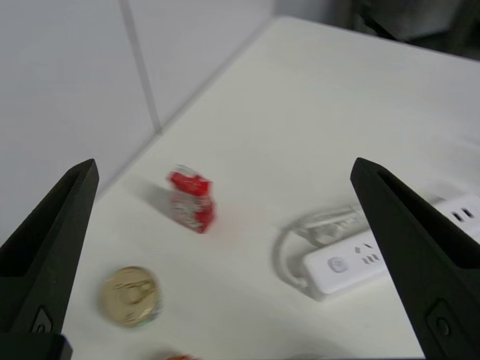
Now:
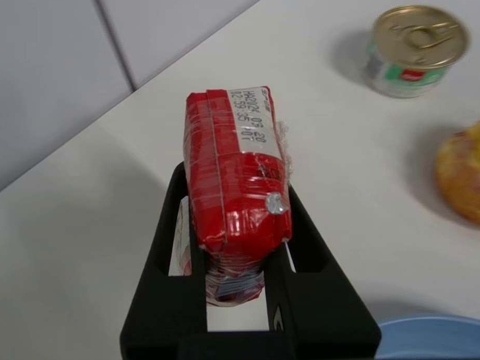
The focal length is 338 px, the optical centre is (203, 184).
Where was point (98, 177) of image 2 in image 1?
out of view
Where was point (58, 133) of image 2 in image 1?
out of view
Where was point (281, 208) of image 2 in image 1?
moved
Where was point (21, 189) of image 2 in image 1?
out of view
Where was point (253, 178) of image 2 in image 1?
moved
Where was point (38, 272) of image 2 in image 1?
out of view
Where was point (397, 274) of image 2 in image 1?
out of view
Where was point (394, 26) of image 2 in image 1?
[112, 284]
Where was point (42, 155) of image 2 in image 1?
out of view
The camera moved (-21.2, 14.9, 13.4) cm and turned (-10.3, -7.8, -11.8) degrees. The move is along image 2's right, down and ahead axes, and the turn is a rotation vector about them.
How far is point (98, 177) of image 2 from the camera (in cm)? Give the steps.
Same point in image 1: out of view, so can't triangulate
Depth ~ 26.9 cm
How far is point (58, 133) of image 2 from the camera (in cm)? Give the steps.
Same point in image 1: out of view, so can't triangulate
Depth ~ 28.4 cm
